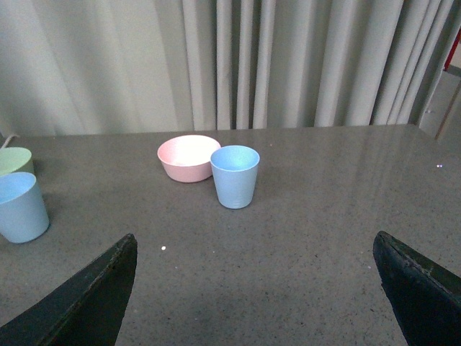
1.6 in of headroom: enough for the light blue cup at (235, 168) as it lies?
no

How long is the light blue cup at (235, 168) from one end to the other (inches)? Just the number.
4.1

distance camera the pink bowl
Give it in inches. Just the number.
23.3

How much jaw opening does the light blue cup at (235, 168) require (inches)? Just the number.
2.6

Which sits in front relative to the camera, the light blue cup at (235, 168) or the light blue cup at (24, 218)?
light blue cup at (24, 218)

